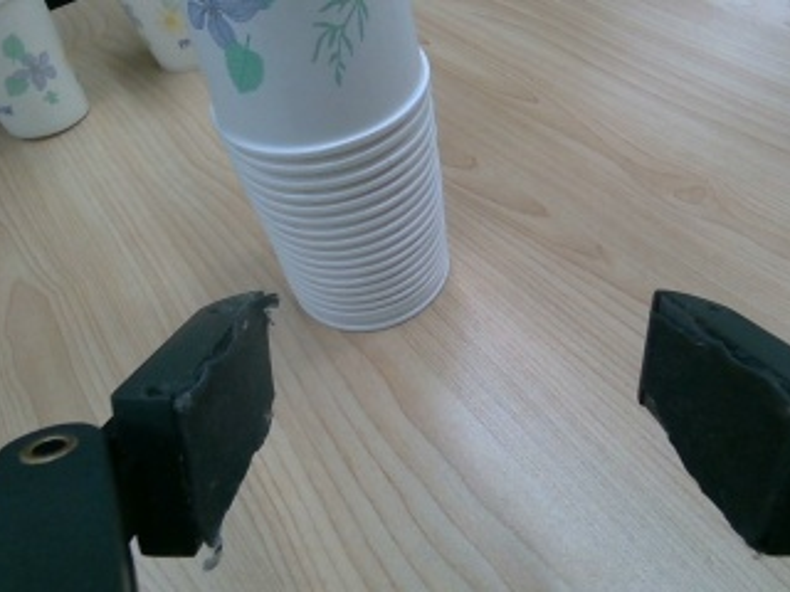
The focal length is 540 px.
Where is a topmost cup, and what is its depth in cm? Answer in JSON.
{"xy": [312, 62], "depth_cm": 13.7}
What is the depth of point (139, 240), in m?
0.28
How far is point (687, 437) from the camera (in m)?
0.09
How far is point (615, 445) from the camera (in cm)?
18.6
